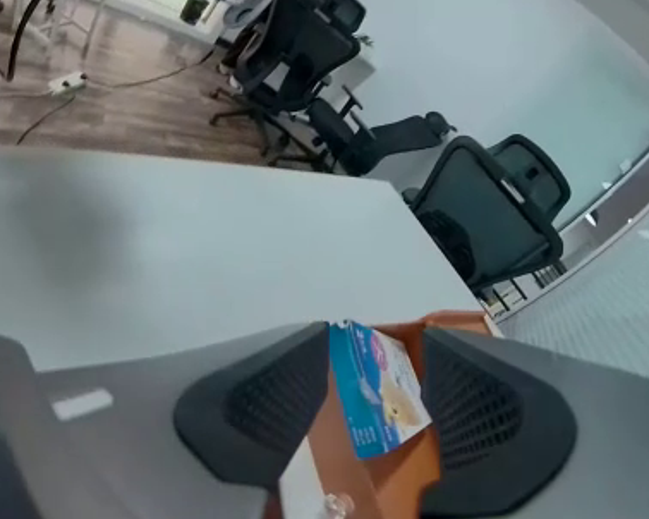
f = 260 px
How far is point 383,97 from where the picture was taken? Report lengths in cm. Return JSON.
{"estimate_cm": 201.0}
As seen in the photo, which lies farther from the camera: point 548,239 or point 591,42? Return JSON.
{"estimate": "point 591,42"}
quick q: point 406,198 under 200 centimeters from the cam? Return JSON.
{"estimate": true}
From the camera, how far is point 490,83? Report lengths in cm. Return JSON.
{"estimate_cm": 139.4}
